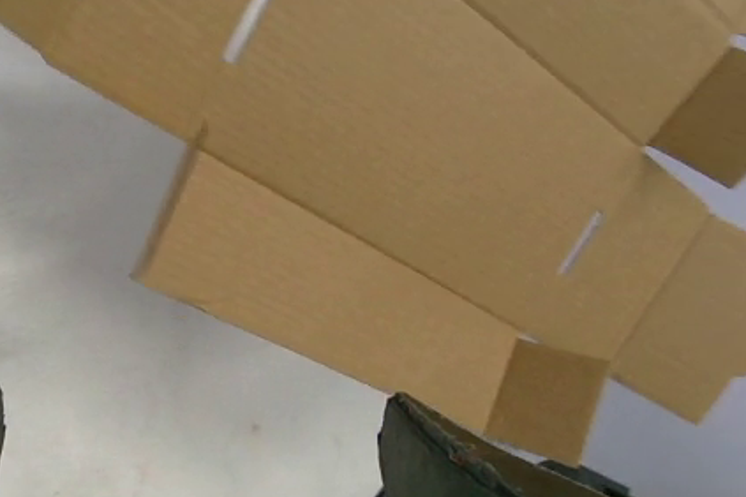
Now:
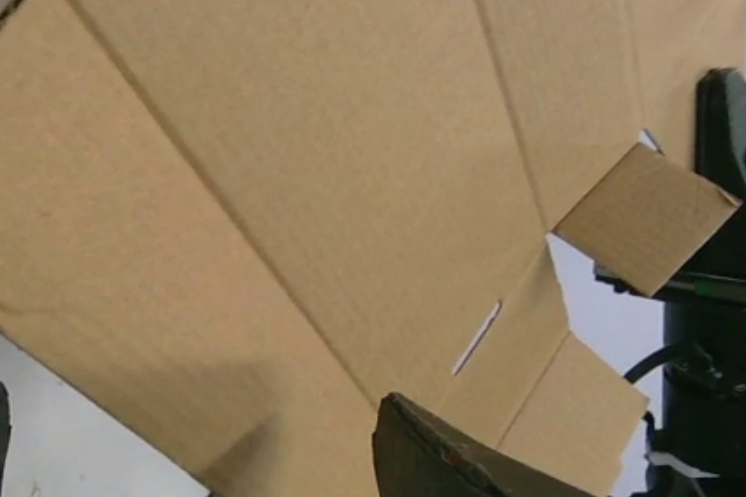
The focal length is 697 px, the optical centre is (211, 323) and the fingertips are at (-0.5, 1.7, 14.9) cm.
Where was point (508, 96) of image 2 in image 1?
[553, 69]
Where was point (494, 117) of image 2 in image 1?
[541, 90]
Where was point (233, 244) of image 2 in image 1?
[331, 236]
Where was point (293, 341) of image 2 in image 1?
[392, 280]
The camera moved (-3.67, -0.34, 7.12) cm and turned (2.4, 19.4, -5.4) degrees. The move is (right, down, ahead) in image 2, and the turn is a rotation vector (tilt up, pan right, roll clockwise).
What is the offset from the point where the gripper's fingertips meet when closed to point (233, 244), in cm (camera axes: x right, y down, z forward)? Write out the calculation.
Same point in image 1: (331, 236)
Lens distortion: small
Corrected for the turn = (331, 236) rotated by (-2.4, -19.4, 5.4) degrees = (99, 266)
Shift in x = 99 - 233 = -134 px
Pixels from centre = 99 - 211 = -112 px
Depth = (focal length * move right - pixels from centre * move ahead) / shift = (697 * (-3.67) - (-112) * 7.12) / (-134) = (-2557.99 - (-797.44)) / (-134) = -1760.55 / (-134) = 13.1 cm
Right of the camera = (x - centre x) * depth / focal length = (233 - 211) * 13.1 / 697 = 0.4 cm
Down from the camera = (y - centre y) * depth / focal length = (244 - 323) * 13.1 / 697 = -1.5 cm
Offset = (right, down, depth) - fingertips = (0.4, -1.5, 13.1) - (-0.5, 1.7, 14.9) = (0.9, -3.2, -1.8) cm
Between the fingers? no
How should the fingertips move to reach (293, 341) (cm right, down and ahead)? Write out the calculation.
Same point in image 1: (392, 280)
Lens distortion: small
Corrected for the turn = (392, 280) rotated by (-2.4, -19.4, 5.4) degrees = (154, 316)
Shift in x = 154 - 293 = -139 px
Pixels from centre = 154 - 211 = -57 px
Depth = (focal length * move right - pixels from centre * move ahead) / shift = (697 * (-3.67) - (-57) * 7.12) / (-139) = (-2557.99 - (-405.84)) / (-139) = -2152.15 / (-139) = 15.5 cm
Right of the camera = (x - centre x) * depth / focal length = (293 - 211) * 15.5 / 697 = 1.8 cm
Down from the camera = (y - centre y) * depth / focal length = (341 - 323) * 15.5 / 697 = 0.4 cm
Offset = (right, down, depth) - fingertips = (1.8, 0.4, 15.5) - (-0.5, 1.7, 14.9) = (2.3, -1.3, 0.6) cm
Between the fingers? maybe
